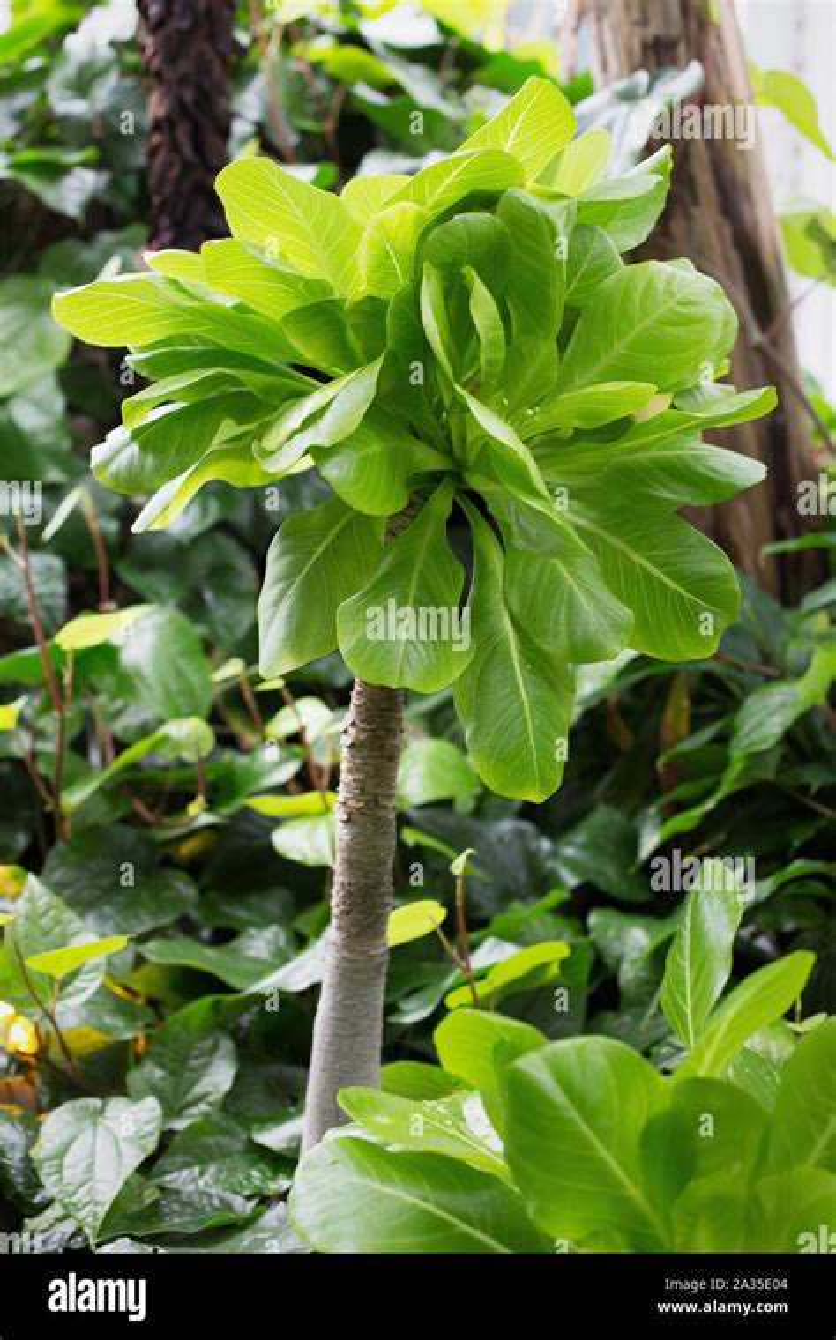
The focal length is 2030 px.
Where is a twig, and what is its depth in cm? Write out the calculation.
Position in the image: (464, 931)
Edge pixels: (462, 863), (477, 1007)
Span in pixels = √((477 - 462)² + (1007 - 863)²) = 145 px
Actual span ≈ 15.1 cm
Distance from the camera = focal length · actual span / span in pixels = 2030 · 15.1 / 145 = 211.4 cm
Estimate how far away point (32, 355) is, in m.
3.170
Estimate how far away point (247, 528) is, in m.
3.191
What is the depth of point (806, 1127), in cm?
158.5
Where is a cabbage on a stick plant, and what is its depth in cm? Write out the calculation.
Position in the image: (434, 424)
Edge pixels: (337, 1120), (531, 80)
Span in pixels = √((531 - 337)² + (1120 - 80)²) = 1058 px
Actual span ≈ 88.3 cm
Distance from the camera = focal length · actual span / span in pixels = 2030 · 88.3 / 1058 = 169.4 cm
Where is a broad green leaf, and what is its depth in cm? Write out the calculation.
Position in the image: (510, 690)
Edge pixels: (475, 513), (531, 799)
Span in pixels = √((531 - 475)² + (799 - 513)²) = 291 px
Actual span ≈ 24.3 cm
Distance from the camera = focal length · actual span / span in pixels = 2030 · 24.3 / 291 = 169.5 cm
